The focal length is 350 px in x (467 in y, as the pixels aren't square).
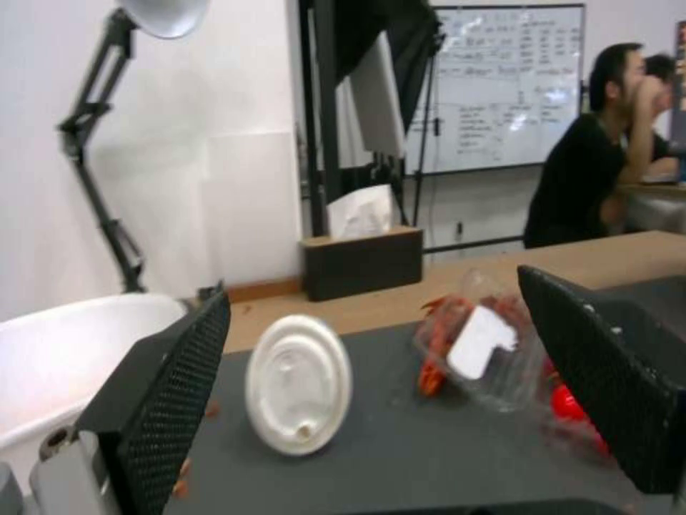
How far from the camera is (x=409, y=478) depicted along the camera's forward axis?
268 millimetres

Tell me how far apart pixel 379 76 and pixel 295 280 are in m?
0.762

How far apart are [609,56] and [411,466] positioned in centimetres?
193.6

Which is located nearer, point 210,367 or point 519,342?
point 210,367

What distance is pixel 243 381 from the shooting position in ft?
1.337

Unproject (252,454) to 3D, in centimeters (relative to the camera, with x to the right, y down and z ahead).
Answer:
(-7.7, 12.6, 30.2)

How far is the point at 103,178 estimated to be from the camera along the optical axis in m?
0.623

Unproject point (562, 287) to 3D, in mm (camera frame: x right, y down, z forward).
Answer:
(63, 6, 97)

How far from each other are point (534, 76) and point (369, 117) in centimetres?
186.1

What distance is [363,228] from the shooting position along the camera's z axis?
2.178 ft

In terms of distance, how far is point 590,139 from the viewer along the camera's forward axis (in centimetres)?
161.8

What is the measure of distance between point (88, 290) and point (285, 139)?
426 millimetres

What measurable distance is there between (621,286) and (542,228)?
1424mm

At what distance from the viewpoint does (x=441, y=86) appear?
2.477 m

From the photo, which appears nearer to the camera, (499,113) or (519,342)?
(519,342)

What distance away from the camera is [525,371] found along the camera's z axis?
0.326 m

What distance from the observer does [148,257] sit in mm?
656

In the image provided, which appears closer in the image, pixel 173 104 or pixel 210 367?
pixel 210 367

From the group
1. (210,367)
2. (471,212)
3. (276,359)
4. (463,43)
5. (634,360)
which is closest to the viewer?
(634,360)

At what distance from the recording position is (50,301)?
64.0 cm

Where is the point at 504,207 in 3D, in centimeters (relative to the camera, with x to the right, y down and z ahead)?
(138.6, -33.9, 293.7)

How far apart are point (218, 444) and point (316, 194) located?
1037 millimetres

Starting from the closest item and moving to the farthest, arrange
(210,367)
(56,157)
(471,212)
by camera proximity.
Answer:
(210,367) → (56,157) → (471,212)
